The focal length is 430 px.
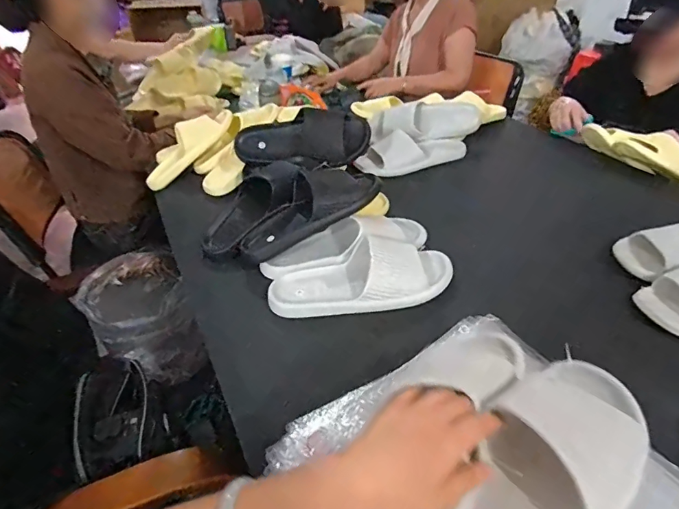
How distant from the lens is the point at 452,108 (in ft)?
3.618

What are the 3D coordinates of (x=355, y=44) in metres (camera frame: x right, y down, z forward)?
(0.094, -1.212, 2.454)

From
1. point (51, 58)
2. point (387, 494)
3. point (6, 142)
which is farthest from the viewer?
point (6, 142)

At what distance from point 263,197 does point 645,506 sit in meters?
0.659

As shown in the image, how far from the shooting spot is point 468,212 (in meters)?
1.105

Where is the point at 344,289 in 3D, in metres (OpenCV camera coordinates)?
(0.008, 0.054, 0.651)

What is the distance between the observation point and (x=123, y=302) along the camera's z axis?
3.294ft

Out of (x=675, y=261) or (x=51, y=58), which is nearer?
(x=675, y=261)

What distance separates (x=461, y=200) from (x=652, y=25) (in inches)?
24.93

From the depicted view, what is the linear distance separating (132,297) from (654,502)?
3.286 feet

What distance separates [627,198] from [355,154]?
718 millimetres

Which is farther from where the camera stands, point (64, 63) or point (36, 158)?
point (36, 158)

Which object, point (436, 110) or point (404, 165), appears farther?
point (436, 110)

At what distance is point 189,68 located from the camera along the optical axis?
1729 millimetres

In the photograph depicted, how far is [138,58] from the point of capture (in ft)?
7.344

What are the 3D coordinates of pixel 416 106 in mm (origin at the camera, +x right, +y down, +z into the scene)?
(202, -386, 1107)

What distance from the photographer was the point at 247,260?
721 mm

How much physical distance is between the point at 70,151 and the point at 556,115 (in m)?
1.413

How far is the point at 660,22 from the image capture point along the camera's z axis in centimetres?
101.9

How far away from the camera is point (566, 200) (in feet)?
3.703

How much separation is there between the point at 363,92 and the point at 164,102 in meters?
0.752

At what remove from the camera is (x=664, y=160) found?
879mm

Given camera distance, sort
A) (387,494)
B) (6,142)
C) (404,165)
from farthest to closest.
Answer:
1. (6,142)
2. (404,165)
3. (387,494)
